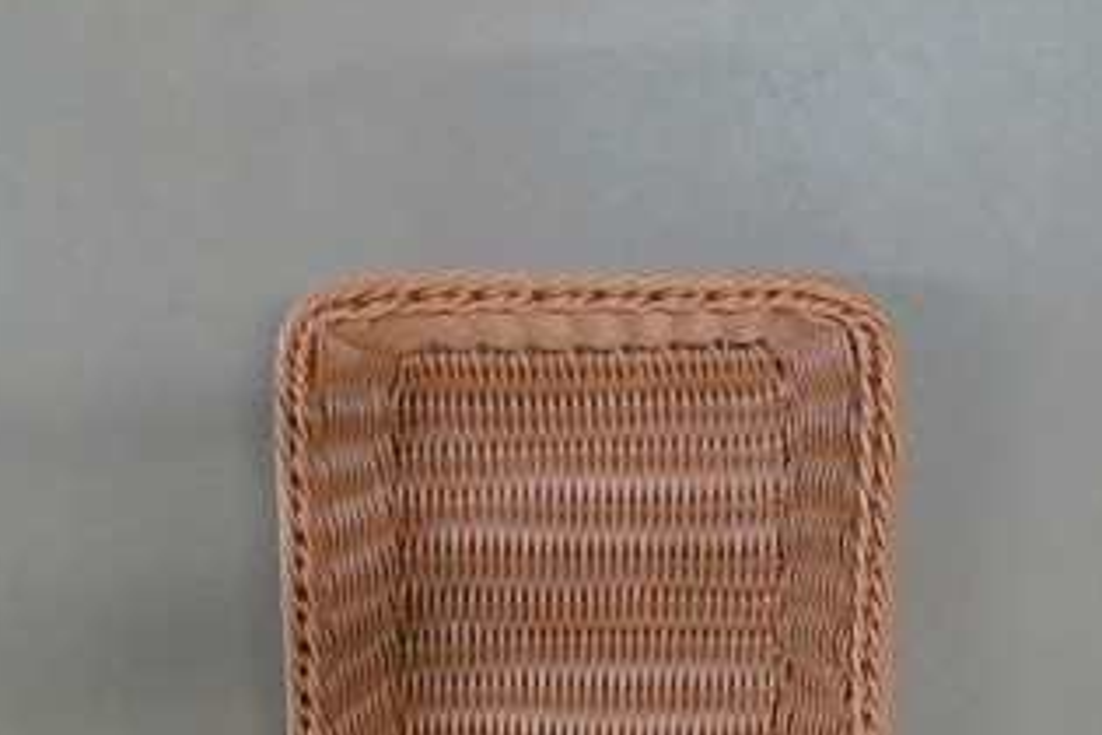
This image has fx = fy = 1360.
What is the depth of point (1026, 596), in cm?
60.3
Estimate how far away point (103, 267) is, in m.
0.58
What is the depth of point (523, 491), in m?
0.59
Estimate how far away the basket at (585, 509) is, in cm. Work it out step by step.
True size ≈ 23.9 cm
Opposite edges: (288, 677), (883, 677)
Size in pixels = 883 − 288 = 595 px
Depth = focal length × true size ÷ size in pixels = 1360 × 23.9 ÷ 595 = 54.6 cm
